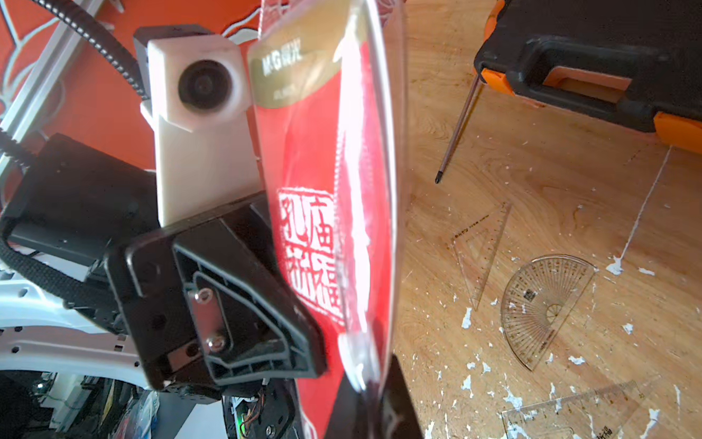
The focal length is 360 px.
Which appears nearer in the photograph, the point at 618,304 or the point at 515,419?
the point at 618,304

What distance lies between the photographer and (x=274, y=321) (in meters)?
0.136

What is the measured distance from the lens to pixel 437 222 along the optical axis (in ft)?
1.429

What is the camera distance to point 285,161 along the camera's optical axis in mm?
120

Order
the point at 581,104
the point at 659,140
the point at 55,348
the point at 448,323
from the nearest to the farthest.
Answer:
the point at 659,140
the point at 581,104
the point at 448,323
the point at 55,348

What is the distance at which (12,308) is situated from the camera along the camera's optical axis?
1.204ft

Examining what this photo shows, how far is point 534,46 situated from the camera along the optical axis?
0.340m

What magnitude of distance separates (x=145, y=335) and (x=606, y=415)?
303mm

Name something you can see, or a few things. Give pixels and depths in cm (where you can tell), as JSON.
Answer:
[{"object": "clear protractor", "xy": [543, 303]}, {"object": "black tool case", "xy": [700, 1], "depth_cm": 24.1}]

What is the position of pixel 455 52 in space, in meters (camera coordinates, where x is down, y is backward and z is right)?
(-0.244, -0.518, 0.163)

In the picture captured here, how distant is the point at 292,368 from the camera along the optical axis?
5.63 inches

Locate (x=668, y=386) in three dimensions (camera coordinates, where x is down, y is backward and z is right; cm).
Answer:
(10.5, -24.3, 21.7)

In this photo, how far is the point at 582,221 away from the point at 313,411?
0.288 meters

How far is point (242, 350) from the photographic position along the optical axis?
0.160 metres

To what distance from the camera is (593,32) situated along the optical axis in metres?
0.298

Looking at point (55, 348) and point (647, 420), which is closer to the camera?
point (647, 420)

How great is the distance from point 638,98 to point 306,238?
0.292 meters

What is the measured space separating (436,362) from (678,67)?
31.9 centimetres
